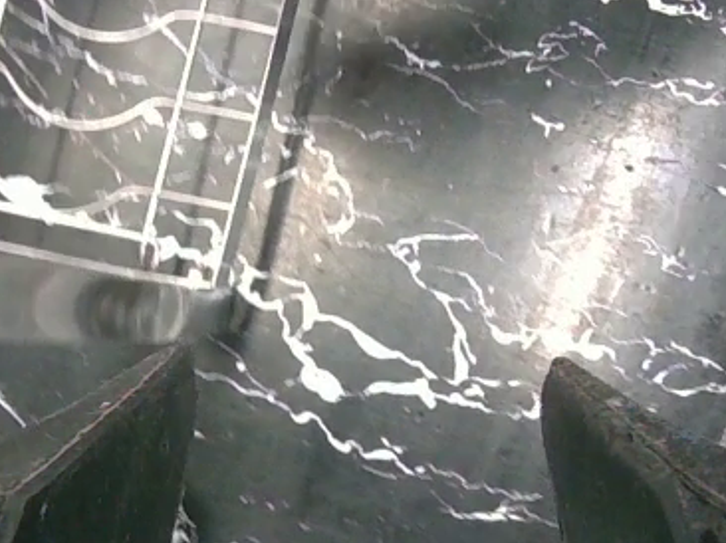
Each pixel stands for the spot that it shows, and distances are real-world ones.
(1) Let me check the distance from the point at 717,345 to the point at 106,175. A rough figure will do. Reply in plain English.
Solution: Approximately 30 cm.
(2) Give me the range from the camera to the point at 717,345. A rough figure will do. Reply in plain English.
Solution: About 36 cm.
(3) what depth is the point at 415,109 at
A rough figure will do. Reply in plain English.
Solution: Close to 37 cm.
